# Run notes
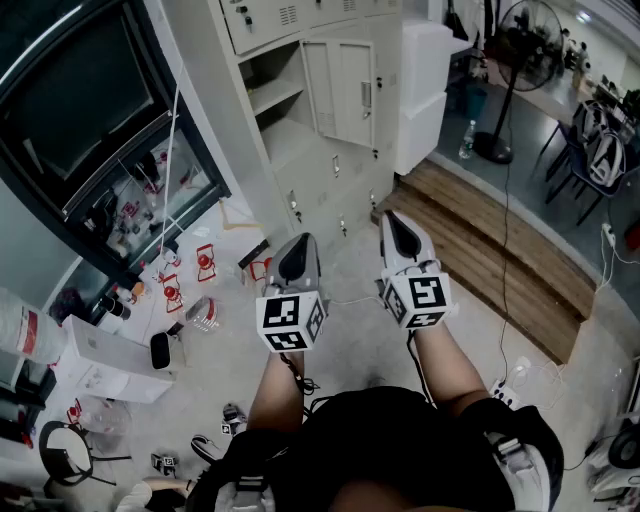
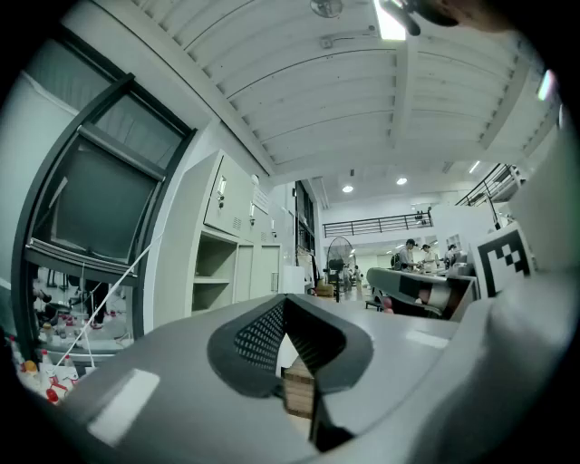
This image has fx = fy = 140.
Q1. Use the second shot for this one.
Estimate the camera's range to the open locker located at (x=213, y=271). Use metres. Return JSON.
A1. {"answer_m": 0.80}

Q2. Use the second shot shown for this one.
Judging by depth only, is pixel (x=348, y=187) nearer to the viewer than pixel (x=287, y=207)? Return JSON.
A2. {"answer": false}

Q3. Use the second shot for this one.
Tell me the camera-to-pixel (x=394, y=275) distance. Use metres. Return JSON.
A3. {"answer_m": 0.12}

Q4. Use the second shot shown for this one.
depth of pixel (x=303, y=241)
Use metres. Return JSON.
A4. {"answer_m": 4.73}

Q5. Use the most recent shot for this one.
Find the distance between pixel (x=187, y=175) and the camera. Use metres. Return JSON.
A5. {"answer_m": 0.75}

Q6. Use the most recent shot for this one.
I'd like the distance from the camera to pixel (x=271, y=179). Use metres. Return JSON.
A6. {"answer_m": 2.13}

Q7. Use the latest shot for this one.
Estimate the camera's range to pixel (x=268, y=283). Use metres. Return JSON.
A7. {"answer_m": 0.68}

